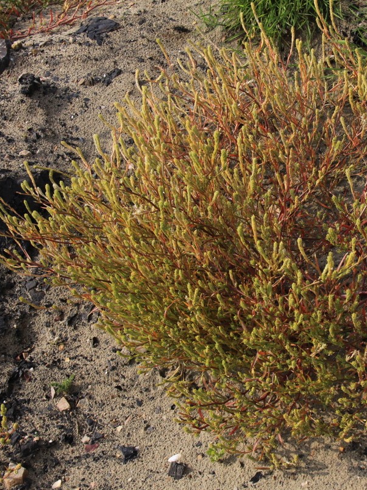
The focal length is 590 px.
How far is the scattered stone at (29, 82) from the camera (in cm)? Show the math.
Endpoints: (18, 83), (41, 83)
True size ≈ 18.1 cm
Size in the image = 41 − 18 = 23 px
Depth = focal length × true size ÷ size in the image = 590 × 18.1 ÷ 23 = 464.3 cm
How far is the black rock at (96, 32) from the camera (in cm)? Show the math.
Endpoints: (73, 33), (120, 25)
True size ≈ 39.7 cm
Size in the image = √((120 − 73)² + (33 − 25)²) = 48 px
Depth = focal length × true size ÷ size in the image = 590 × 39.7 ÷ 48 = 488.0 cm
